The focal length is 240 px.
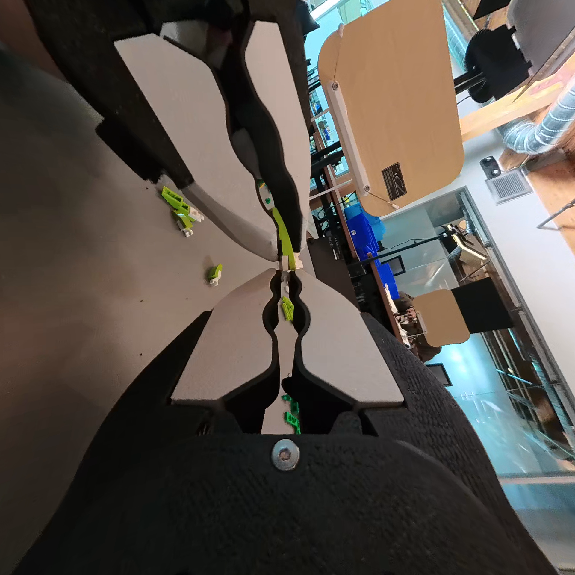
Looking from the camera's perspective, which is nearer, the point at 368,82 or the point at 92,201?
the point at 92,201

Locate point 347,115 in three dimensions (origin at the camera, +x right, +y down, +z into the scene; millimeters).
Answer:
(116, -331, 464)

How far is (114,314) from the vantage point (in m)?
0.12

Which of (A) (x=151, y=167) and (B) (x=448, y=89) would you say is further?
(B) (x=448, y=89)

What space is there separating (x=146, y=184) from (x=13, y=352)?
130 millimetres

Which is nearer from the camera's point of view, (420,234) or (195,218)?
(195,218)

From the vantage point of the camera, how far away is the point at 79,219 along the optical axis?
124mm

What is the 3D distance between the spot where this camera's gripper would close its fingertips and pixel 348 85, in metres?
0.49

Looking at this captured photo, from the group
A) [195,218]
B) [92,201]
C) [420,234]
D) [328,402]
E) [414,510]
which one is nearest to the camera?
[414,510]

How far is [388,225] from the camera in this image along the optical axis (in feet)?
12.80

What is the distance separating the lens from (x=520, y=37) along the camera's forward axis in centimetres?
59.2

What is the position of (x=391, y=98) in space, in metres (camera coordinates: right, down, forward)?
(0.199, -0.362, 0.462)

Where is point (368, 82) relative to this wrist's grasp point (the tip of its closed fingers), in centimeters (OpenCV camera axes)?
(15.2, -37.4, 30.4)

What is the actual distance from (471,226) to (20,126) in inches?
181.63

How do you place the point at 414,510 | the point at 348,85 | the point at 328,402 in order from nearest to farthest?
the point at 414,510 → the point at 328,402 → the point at 348,85

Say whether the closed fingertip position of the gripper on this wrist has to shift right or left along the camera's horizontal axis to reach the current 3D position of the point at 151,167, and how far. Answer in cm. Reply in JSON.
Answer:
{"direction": "left", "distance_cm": 5.2}

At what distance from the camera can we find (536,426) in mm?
2959

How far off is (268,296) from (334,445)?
6.3 centimetres

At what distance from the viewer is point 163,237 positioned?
6.82 inches

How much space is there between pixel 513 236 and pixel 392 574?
440.5 cm

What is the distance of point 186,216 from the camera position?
19.4 cm

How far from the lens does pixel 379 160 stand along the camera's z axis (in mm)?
504

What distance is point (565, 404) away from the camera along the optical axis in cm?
283.6

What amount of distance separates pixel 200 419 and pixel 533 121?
13.379ft

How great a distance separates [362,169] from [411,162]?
0.12 meters

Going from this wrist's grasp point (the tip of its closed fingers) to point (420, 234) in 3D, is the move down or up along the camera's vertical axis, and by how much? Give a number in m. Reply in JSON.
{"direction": "up", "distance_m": 0.816}

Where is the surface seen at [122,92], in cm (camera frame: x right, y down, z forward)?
(-4.9, -5.8, 7.2)
